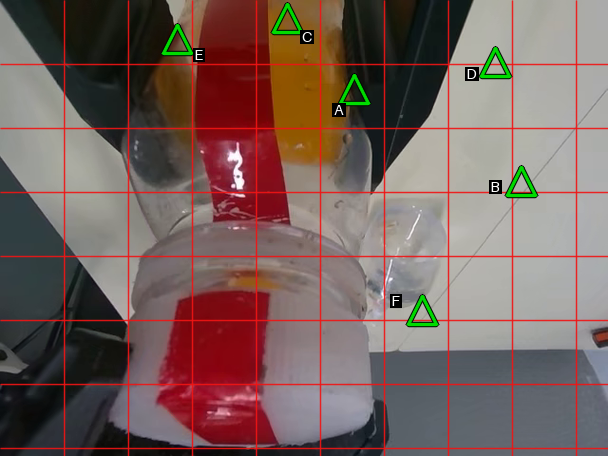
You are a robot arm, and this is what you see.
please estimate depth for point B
Roughly 0.287 metres from the viewpoint.

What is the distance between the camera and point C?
Depth: 0.064 metres.

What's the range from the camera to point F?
Its depth is about 0.487 metres.

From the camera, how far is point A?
It's 0.062 metres away.

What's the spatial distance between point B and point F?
roughly 0.247 metres

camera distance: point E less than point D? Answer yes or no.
yes

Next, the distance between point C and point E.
Best guess: 0.020 metres.

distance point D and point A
Roughly 0.187 metres.

